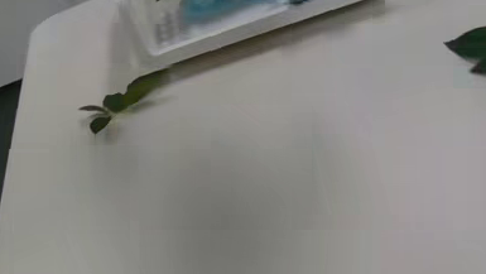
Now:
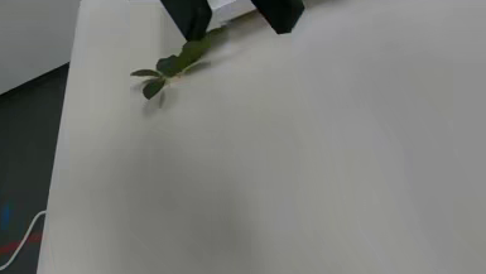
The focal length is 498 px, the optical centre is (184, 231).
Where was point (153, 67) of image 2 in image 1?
[100, 103]
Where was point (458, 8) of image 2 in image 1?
[363, 70]
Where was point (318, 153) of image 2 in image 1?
[243, 190]
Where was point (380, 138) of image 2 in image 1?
[295, 179]
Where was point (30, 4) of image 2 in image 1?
out of view
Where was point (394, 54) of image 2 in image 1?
[310, 107]
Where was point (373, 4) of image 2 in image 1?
[294, 60]
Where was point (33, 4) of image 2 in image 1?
out of view
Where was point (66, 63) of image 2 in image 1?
[12, 83]
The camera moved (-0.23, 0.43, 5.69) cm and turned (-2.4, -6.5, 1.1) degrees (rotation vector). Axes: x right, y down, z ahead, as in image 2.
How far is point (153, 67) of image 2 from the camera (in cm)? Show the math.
Same point in image 1: (100, 103)
Lens distortion: small
Without the rotation = (100, 103) rotated by (2.4, 6.5, -1.1) degrees = (154, 83)
Disparity in y = 83 - 67 = 16 px
Pixels from centre = 83 - 231 = -148 px
Depth = (focal length × move down - pixels from centre × move ahead) / disparity = (498 × 0.43 - (-148) × 5.69) / 16 = (214.14 - (-842.12)) / 16 = 1056.26 / 16 = 66.0 cm
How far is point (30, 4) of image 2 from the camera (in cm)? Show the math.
Same point in image 1: out of view, so can't triangulate
Depth ≈ 221.5 cm
